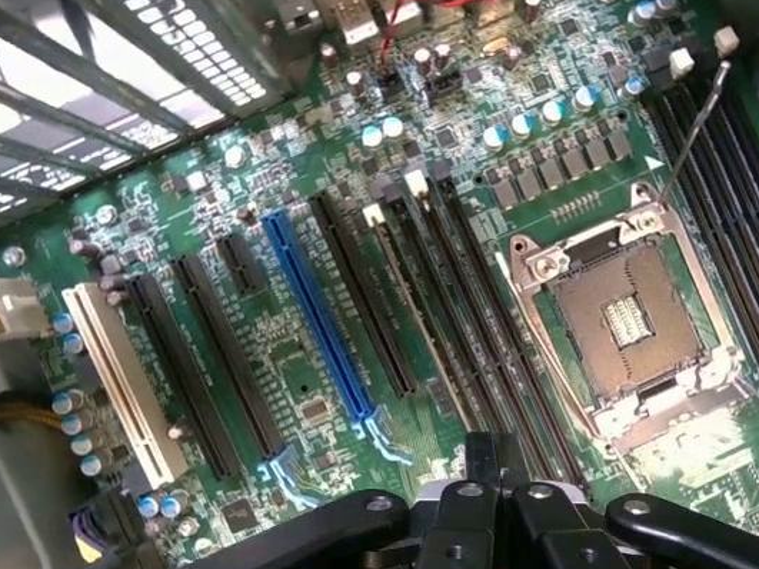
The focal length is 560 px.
(1) How far from the camera would you say the CPU socket is? I need it in cm. Number only.
Solution: 23.7
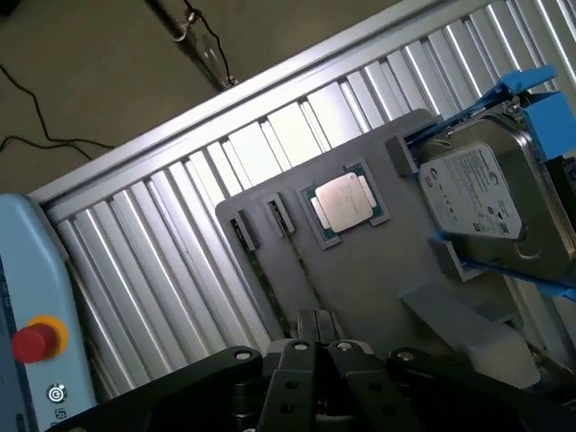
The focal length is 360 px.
(2) How far from the camera would you say the ram is? I need it in cm. Number only.
Solution: 31.5
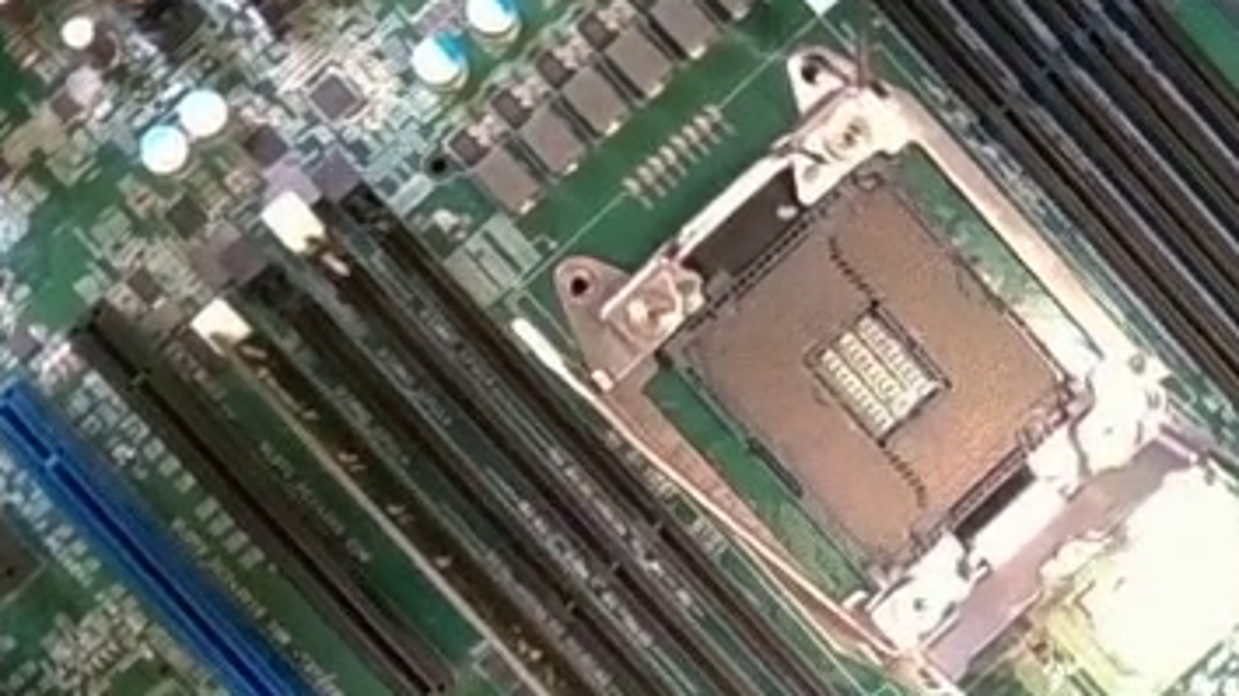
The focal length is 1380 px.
(3) How far from the camera would you say the square silver processor socket is? I need it in cm. Number only.
Solution: 24.6
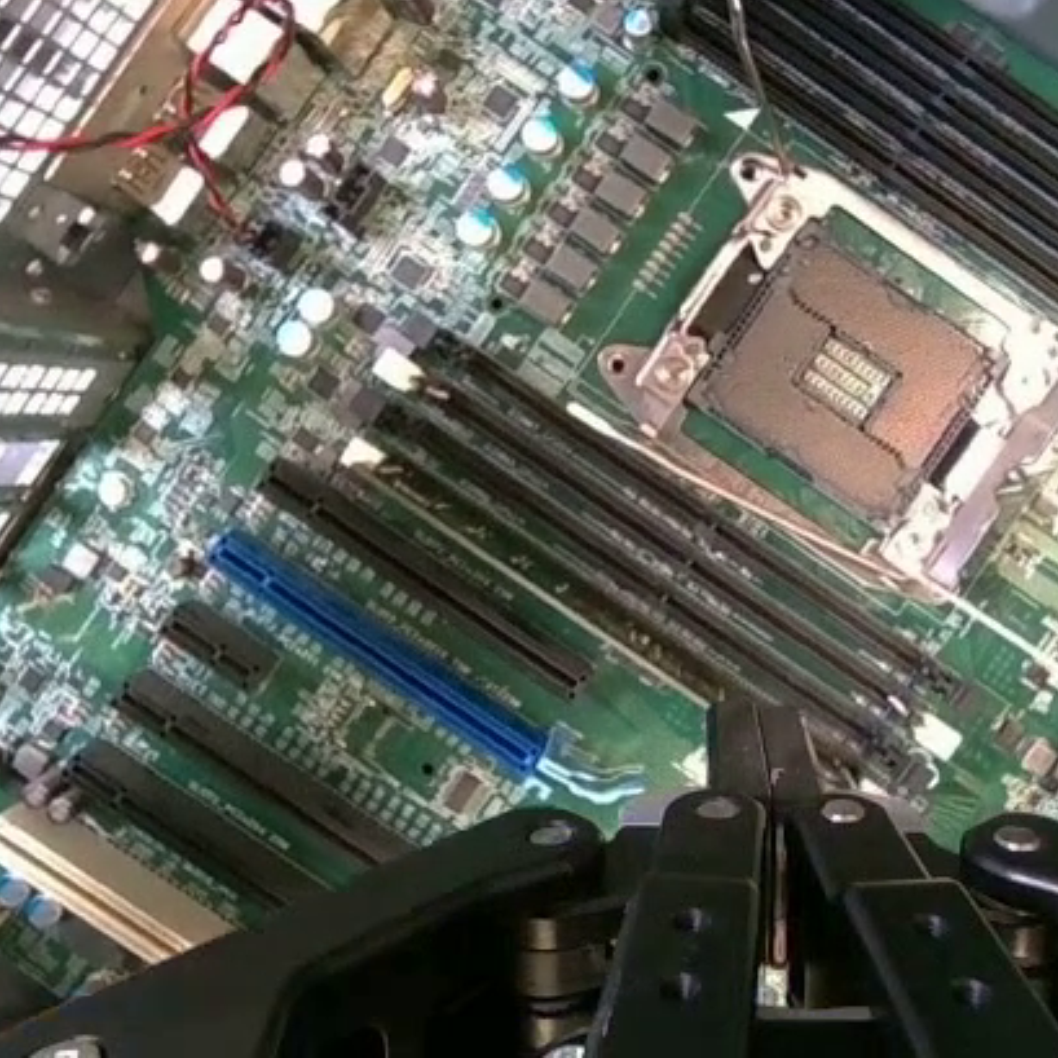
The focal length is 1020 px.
(4) How far from the camera would you say the CPU socket is? I need it in cm. Number only.
Solution: 24.5
